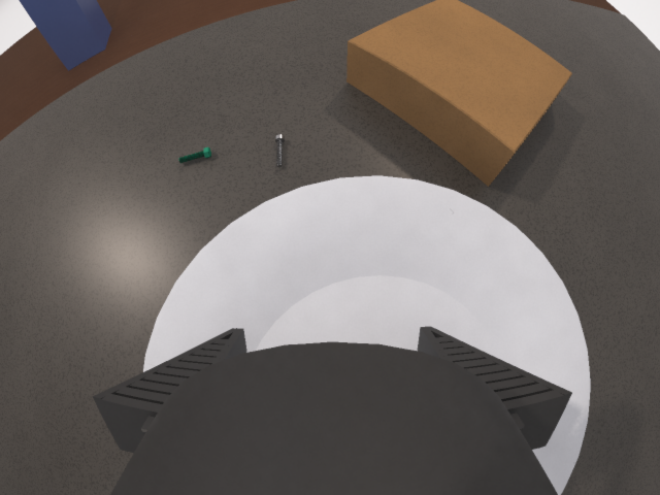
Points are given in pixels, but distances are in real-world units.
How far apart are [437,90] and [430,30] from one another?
0.066 metres

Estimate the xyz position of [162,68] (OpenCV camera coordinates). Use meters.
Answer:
(-0.147, -0.157, 0.225)

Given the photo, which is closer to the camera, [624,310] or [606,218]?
[624,310]

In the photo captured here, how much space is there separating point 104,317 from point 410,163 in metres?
0.206

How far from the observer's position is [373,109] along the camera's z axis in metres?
0.198

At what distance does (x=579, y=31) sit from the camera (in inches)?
10.10

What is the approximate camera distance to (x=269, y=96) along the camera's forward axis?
205 mm

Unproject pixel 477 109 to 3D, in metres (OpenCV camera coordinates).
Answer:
(0.080, -0.075, 0.151)

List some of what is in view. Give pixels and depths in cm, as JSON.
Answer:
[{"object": "bolt", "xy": [279, 145], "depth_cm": 18.4}, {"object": "plate", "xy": [386, 287], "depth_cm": 15.5}, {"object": "box", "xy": [458, 80], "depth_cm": 15.9}]

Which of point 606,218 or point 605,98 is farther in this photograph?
point 605,98

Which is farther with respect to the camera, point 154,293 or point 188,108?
point 188,108

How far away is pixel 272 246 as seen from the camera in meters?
0.154

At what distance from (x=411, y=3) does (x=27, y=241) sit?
40.9cm

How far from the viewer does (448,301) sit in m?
0.152

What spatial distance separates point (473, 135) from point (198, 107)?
0.185 metres

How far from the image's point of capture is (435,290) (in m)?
0.154

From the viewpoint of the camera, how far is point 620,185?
179 millimetres

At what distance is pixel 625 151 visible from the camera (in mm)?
191
